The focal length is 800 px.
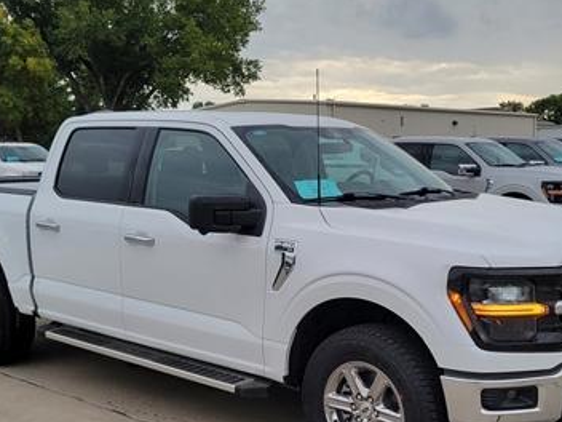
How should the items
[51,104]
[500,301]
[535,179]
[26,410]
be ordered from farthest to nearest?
[51,104], [535,179], [26,410], [500,301]

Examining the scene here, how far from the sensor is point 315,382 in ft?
12.7

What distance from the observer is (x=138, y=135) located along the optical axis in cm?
505

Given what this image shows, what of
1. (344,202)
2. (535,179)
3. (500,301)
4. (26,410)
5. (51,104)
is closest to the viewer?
(500,301)

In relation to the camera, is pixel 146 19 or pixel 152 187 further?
pixel 146 19

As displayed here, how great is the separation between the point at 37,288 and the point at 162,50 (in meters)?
39.7

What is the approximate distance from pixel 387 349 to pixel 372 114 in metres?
40.3

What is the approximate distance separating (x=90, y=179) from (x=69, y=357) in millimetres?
1719

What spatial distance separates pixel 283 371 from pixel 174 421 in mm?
1038

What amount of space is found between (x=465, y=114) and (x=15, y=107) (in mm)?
28437

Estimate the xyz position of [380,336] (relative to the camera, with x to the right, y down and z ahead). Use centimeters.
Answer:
(46, 58, 364)

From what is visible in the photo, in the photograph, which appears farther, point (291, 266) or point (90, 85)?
point (90, 85)

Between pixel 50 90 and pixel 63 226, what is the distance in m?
39.0

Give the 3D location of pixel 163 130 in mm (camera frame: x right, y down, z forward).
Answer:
(-711, -487, 4914)

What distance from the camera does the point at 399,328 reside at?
369cm

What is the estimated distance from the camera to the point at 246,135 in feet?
14.9

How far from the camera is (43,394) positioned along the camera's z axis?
5.32 meters

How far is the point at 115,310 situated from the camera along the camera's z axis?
16.2ft

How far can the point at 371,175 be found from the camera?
471 centimetres

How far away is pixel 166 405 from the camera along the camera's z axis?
5.05 metres

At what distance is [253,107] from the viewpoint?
33.4 m

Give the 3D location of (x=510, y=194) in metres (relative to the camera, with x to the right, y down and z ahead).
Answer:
(3.76, -0.27, 12.94)
